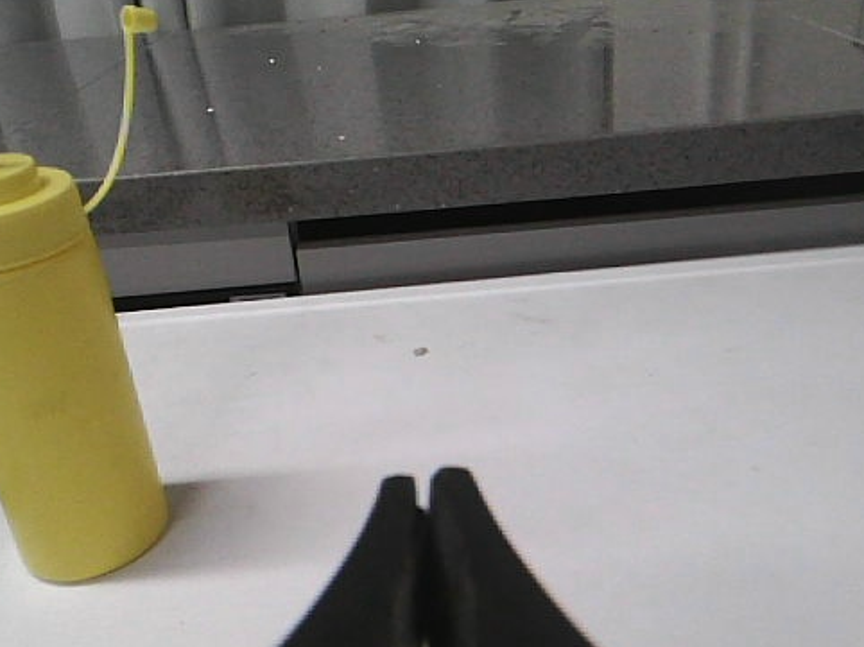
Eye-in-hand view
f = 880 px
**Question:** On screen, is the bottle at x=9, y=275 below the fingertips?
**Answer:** No.

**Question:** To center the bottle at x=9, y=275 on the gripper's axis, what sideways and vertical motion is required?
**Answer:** Left 14.9 centimeters / down 3.0 centimeters.

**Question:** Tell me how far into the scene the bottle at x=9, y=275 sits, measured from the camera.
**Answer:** 30.9 centimeters.

